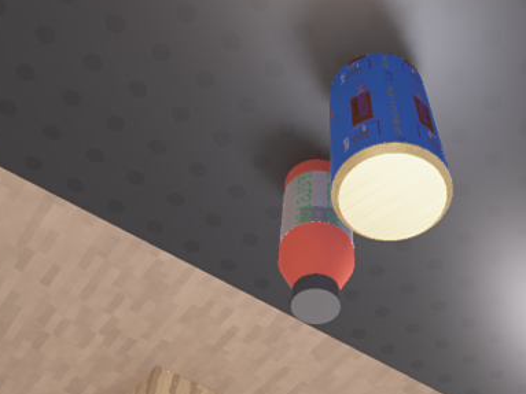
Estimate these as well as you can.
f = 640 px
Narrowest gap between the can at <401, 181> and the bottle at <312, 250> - 3.3 cm
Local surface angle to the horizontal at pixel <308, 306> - 0°
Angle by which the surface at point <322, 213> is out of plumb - 0°
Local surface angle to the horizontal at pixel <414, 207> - 0°
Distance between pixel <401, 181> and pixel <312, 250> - 9.0 cm
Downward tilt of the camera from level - 53°
